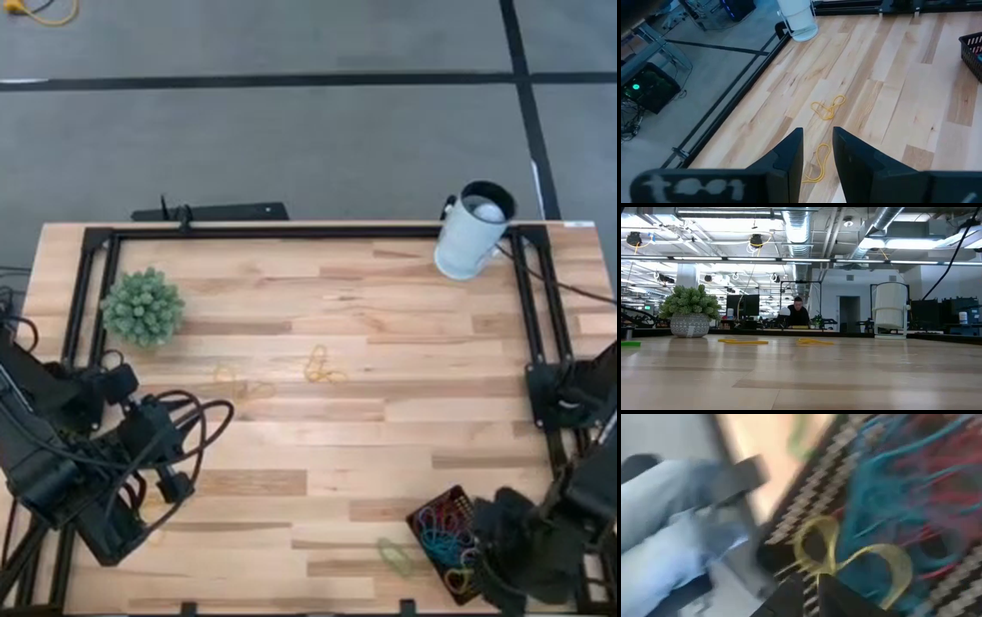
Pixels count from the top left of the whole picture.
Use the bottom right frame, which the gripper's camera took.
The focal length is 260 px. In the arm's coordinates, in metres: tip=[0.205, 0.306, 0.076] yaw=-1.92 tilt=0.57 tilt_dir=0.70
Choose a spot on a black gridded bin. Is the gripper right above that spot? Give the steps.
Black gridded bin: pixel (973, 513)
Going straight down, the gripper lands at: (856, 557)
Error right in the image ≈ 0.066 m
Error up in the image ≈ 0.030 m
Image right, in the arm's axes = (cos(yaw), sin(yaw)) = (cos(-1.92), sin(-1.92)) = (-0.342, -0.940)
Image up, in the arm's axes = (-sin(yaw), cos(yaw)) = (0.940, -0.342)
Move = error right × image right + error up × image up = 0.066 × (-0.342, -0.940) + 0.030 × (0.940, -0.342) = (0.006, -0.072) m
Goal = tip + move = (0.205, 0.306) + (0.006, -0.072) = (0.211, 0.234) m
Distance to move = √(0.006² + (-0.072)²) = 0.072 m
Lined up (within 0.02 m)? 0.072 ≥ 0.02, so no
